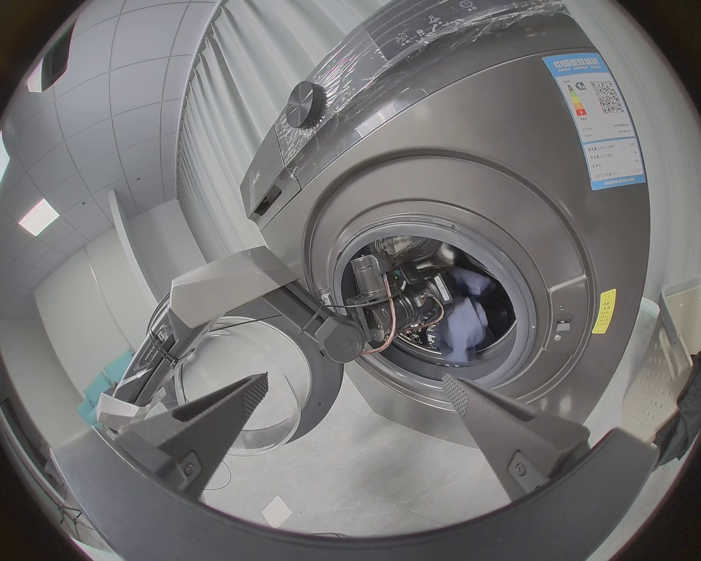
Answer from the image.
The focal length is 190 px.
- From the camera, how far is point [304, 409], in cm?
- 38.5 cm.
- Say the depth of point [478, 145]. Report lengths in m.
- 0.117 m.
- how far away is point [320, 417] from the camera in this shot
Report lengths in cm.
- 41.0 cm.
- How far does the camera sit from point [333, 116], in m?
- 0.164 m.
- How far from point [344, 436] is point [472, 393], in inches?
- 29.0 in.
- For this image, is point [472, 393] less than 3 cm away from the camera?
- No.
